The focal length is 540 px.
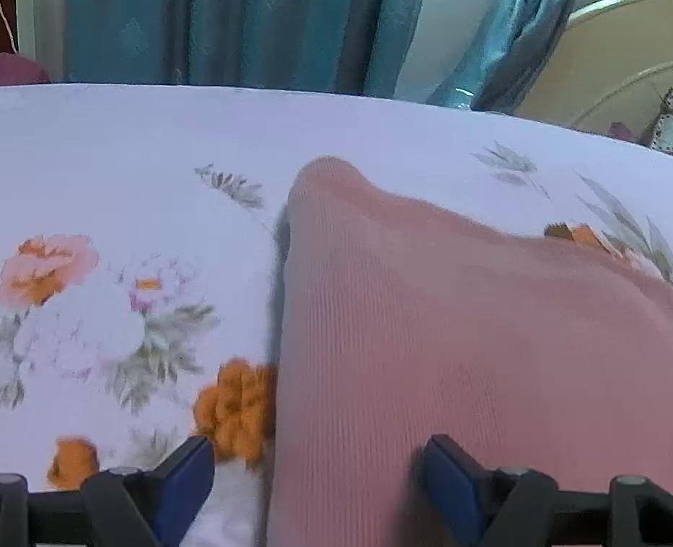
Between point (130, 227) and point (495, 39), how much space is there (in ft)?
3.798

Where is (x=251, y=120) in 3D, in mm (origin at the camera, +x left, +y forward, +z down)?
(68, 419, -124)

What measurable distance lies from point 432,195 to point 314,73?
0.956 meters

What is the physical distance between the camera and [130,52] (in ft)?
3.753

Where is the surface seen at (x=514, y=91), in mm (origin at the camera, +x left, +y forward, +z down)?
(-439, 1230, -456)

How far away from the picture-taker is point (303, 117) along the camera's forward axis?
17.11 inches

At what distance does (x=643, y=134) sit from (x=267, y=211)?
56.08 inches

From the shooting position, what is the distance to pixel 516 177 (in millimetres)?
412

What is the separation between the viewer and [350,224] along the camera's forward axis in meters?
0.255

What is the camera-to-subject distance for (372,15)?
1.131 meters

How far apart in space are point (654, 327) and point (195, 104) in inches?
15.11

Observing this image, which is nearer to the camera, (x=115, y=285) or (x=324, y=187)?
(x=115, y=285)

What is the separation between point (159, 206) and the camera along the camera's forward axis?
311mm

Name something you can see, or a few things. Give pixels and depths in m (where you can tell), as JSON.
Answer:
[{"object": "floral bedsheet", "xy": [10, 207], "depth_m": 0.291}, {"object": "folded pink ribbed garment", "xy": [478, 350]}]

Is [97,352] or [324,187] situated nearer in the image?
[97,352]

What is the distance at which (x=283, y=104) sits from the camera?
452 millimetres

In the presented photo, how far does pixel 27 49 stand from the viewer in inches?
45.46

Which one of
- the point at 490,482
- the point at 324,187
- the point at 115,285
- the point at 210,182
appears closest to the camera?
the point at 490,482
